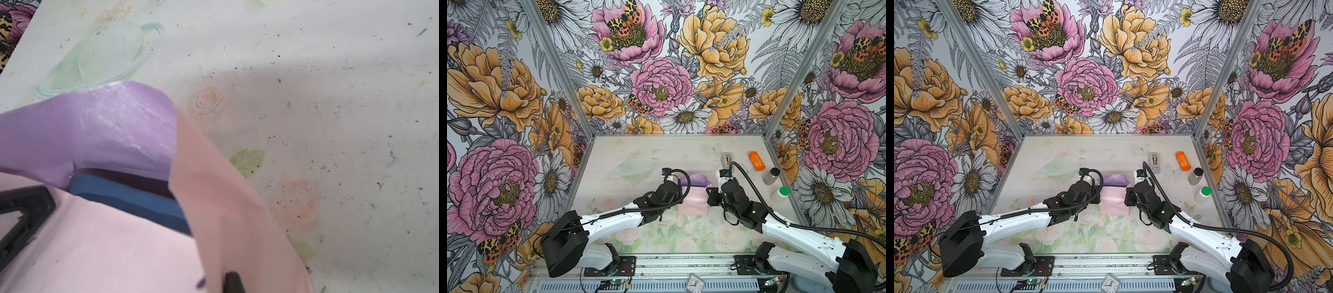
how much further forward from the fingertips to the gift box located at (130, 202)

Close to 4.6 centimeters.

Which way should I jog the tool to line it up with the gift box located at (130, 202), left or right?

Confirmed: left.

